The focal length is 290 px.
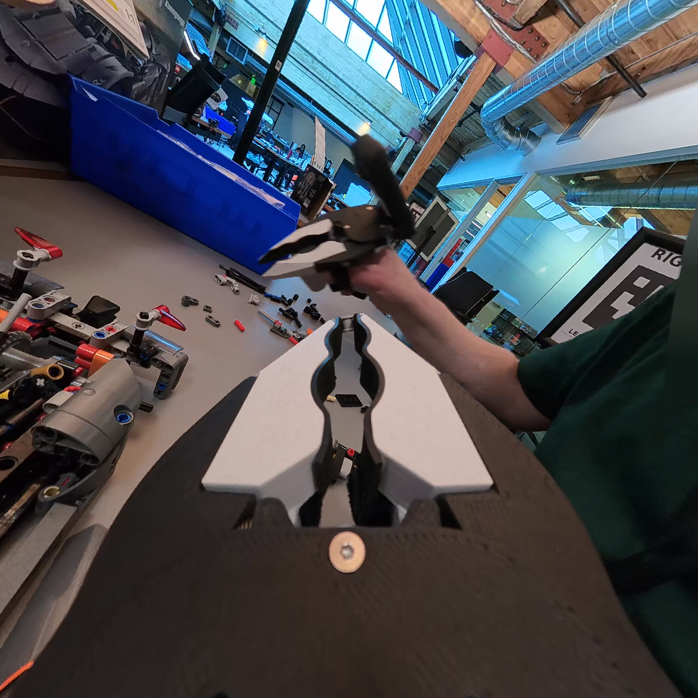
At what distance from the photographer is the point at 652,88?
2.565m

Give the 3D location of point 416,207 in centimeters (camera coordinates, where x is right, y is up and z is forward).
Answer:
(56.3, 118.4, 245.6)

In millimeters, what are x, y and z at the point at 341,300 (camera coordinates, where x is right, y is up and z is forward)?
(-16, 103, 618)

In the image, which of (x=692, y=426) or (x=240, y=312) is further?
(x=240, y=312)

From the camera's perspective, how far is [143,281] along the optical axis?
0.285m

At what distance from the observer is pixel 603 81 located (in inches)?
125.26

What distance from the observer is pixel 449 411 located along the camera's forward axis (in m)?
0.081

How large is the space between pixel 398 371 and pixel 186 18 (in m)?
0.701

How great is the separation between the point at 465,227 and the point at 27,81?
17.793 feet

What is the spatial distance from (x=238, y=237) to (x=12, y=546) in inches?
15.70

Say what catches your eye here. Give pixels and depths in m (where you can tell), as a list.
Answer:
- dark green sleeve (554, 377): 0.382 m
- blue plastic bin (170, 181): 0.383 m
- short red pin (239, 325): 0.313 m
- half-built lego model (71, 381)

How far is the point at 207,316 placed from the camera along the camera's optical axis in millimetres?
290

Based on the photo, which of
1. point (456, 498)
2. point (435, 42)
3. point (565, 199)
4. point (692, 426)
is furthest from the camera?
point (435, 42)

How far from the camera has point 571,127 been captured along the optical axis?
11.102 ft

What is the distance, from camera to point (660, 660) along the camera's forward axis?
17.5cm

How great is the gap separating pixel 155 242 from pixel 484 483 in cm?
42.7

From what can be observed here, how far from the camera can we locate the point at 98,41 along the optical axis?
13.50 inches

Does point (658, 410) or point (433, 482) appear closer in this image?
point (433, 482)
